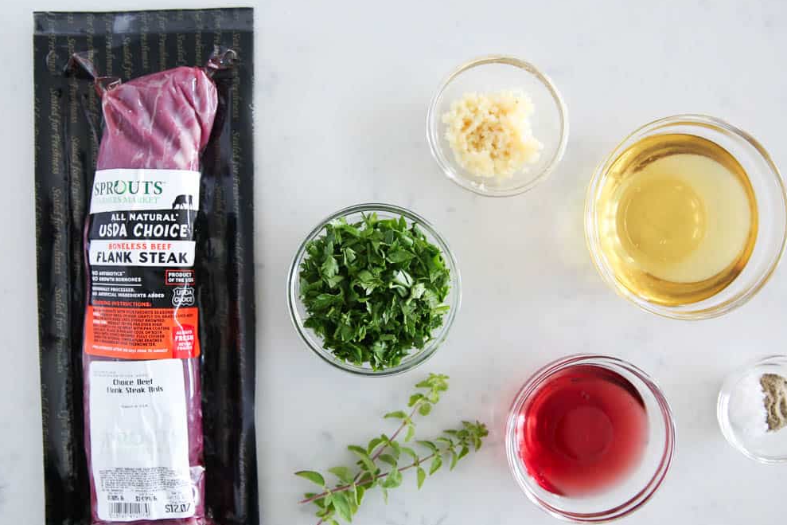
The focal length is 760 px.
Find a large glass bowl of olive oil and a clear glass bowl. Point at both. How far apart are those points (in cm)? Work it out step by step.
Large glass bowl of olive oil: pixel (686, 217), depth: about 40.2 cm
Clear glass bowl: pixel (763, 202), depth: about 40.8 cm
Offset across the image: about 4.4 cm
Depth offset = 40.8 - 40.2 = 0.6 cm
Total distance = sqrt(offset across the image^2 + depth offset^2) = sqrt(4.4^2 + 0.6^2) = 4.4 cm
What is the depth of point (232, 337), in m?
0.416
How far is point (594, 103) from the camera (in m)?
0.424
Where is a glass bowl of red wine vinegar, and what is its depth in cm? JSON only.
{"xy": [590, 439], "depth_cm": 39.1}
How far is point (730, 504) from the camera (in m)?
0.430
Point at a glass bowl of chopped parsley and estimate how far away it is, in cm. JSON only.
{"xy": [374, 289], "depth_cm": 36.6}
